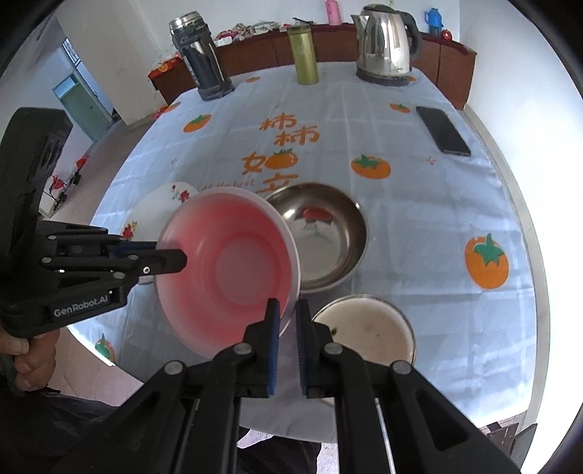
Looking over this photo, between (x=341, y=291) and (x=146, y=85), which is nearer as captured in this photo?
(x=341, y=291)

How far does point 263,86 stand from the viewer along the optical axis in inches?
21.54

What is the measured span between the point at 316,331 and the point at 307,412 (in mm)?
172

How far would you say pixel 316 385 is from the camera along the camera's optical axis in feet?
0.21

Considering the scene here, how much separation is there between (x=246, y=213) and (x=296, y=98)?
1.526ft

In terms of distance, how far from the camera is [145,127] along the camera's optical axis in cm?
279.4

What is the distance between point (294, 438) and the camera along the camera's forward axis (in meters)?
0.18

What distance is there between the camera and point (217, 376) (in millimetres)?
61

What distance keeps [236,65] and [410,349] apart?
105.10 inches

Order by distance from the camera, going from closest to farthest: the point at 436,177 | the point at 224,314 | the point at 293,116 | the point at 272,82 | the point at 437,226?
the point at 224,314 < the point at 437,226 < the point at 436,177 < the point at 293,116 < the point at 272,82

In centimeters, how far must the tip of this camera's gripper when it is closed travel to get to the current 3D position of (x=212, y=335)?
6.7

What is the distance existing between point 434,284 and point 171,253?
275 millimetres

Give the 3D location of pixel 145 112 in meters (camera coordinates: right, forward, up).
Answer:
(-2.385, 2.718, 2.350)

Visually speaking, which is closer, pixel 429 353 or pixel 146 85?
pixel 429 353

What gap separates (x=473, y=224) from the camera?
23.7 centimetres

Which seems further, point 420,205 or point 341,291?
point 420,205

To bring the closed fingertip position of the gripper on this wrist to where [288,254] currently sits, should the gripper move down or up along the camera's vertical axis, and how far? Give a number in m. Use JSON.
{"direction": "up", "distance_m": 0.034}

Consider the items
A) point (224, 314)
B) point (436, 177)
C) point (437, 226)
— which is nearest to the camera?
point (224, 314)

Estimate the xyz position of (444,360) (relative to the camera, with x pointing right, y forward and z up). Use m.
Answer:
(0.180, 0.180, -0.124)

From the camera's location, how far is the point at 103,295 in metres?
0.08

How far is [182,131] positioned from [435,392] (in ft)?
2.29

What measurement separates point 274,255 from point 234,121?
1.474 feet

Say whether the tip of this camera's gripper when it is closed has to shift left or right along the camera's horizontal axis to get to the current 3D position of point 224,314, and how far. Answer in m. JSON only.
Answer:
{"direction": "left", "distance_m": 0.049}

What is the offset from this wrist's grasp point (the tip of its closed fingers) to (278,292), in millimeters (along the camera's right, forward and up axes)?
(-6, 30, 6)

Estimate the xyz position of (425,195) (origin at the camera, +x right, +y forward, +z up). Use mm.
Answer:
(205, 274, 79)

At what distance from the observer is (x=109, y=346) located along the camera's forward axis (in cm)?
27.5

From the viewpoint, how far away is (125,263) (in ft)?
0.36
